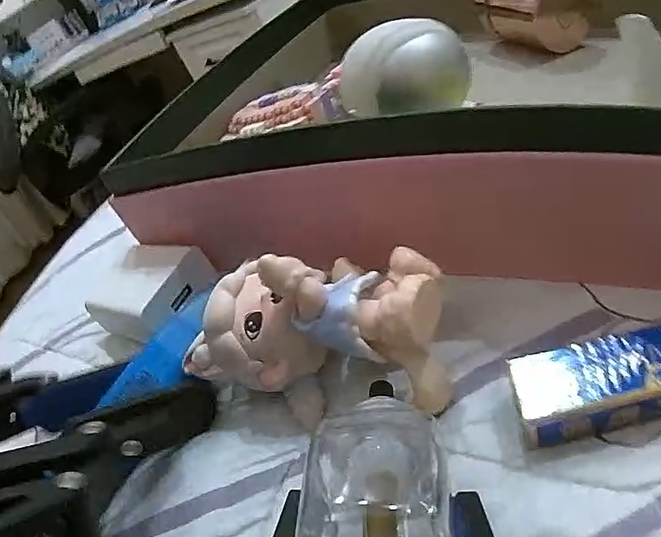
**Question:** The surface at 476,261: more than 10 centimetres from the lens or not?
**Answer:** Yep.

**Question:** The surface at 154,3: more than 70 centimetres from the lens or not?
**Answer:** Yep.

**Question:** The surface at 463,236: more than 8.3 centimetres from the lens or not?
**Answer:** Yep.

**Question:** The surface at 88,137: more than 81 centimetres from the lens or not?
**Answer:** Yep.

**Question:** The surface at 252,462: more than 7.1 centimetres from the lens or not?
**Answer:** Yep.

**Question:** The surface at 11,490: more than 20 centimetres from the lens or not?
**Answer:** Nope.

